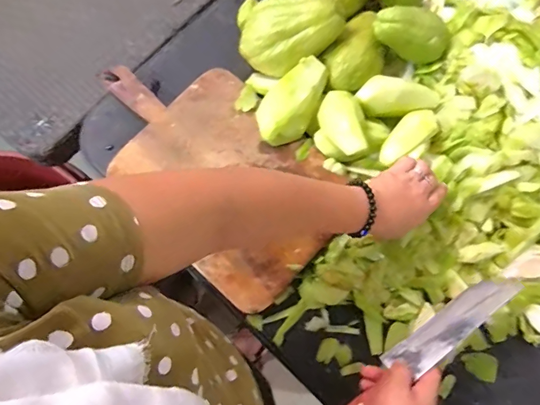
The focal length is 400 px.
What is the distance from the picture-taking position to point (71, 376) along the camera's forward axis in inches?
6.61

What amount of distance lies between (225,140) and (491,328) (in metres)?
0.450

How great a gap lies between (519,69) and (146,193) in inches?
20.08

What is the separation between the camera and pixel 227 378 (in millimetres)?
367

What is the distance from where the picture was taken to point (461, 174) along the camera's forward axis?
22.44 inches

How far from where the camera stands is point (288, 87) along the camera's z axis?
53.5cm

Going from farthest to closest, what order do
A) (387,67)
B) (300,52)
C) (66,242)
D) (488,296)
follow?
(387,67) → (300,52) → (488,296) → (66,242)

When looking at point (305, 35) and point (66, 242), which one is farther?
point (305, 35)

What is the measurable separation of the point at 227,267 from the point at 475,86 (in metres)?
0.415

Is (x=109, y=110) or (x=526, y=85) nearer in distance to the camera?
(x=526, y=85)

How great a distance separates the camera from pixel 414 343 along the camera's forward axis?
0.484 meters

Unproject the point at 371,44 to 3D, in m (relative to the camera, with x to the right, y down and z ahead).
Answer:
(0.139, -0.217, 0.548)

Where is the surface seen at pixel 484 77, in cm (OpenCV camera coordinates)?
(28.1, -16.4, 52.3)

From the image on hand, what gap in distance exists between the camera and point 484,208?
57.8cm

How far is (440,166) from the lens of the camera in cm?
56.0

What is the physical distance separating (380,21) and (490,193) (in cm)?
28.3

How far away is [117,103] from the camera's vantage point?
59.0 cm

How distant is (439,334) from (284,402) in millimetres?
1113

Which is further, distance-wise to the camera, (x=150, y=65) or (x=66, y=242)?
(x=150, y=65)

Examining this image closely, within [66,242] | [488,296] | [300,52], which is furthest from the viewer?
[300,52]

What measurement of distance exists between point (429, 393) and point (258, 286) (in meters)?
0.232

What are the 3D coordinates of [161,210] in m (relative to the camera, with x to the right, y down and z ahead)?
(-0.077, 0.006, 0.286)

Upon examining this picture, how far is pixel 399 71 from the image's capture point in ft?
2.034
